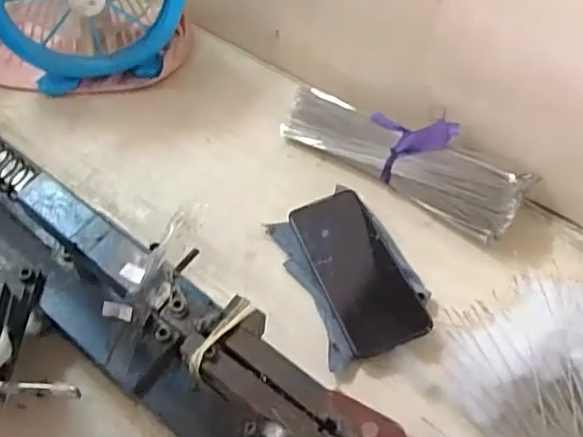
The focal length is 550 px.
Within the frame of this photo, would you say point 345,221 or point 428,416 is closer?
point 428,416

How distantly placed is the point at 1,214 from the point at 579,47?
55.6cm

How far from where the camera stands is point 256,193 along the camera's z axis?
24.29 inches

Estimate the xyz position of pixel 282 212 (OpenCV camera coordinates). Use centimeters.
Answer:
(-1.1, -0.9, 60.5)

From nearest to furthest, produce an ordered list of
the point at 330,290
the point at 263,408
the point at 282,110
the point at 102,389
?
the point at 263,408 → the point at 102,389 → the point at 330,290 → the point at 282,110

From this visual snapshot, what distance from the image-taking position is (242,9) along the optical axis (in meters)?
0.682

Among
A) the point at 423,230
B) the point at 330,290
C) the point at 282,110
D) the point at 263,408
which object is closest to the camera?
the point at 263,408

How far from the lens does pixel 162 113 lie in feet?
2.194

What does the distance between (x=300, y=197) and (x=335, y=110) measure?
0.107 m

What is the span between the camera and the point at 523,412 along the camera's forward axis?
481 millimetres

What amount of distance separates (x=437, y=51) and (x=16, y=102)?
1.659ft

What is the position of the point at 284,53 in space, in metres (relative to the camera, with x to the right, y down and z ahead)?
(-0.009, -0.211, 0.687)

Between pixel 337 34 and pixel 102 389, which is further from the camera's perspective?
pixel 337 34

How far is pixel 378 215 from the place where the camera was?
613 millimetres

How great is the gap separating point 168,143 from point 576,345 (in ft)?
1.471

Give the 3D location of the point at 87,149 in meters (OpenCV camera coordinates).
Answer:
(-0.241, -0.081, 0.626)

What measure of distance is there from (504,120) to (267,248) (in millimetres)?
276

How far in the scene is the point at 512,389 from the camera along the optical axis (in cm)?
48.2

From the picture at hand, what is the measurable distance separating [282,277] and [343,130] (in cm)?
18.4

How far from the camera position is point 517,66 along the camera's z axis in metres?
0.535

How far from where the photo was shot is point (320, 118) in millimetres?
626

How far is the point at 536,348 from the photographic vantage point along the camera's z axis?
481 millimetres
